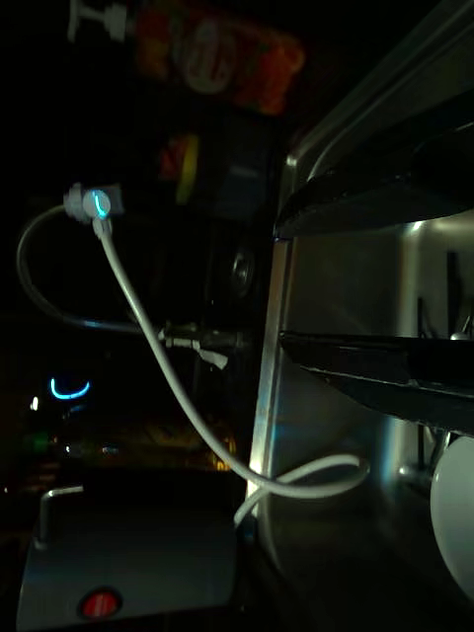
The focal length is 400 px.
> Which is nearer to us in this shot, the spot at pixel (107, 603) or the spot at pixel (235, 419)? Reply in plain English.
It looks like the spot at pixel (107, 603) is nearer.
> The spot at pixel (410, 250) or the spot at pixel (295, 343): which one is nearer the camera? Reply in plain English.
The spot at pixel (295, 343) is nearer.
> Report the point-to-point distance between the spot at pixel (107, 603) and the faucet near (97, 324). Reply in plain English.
Looks like 32.3 centimeters.
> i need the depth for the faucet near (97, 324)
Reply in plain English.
51.4 centimeters, roughly.
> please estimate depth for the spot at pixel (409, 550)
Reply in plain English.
Somewhere near 48.6 centimeters.
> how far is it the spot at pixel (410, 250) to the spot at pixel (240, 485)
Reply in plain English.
My estimate is 40.6 centimeters.
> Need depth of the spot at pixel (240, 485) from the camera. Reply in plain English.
That's 54.4 centimeters.
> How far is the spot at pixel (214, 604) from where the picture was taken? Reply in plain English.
Maybe 50.7 centimeters.
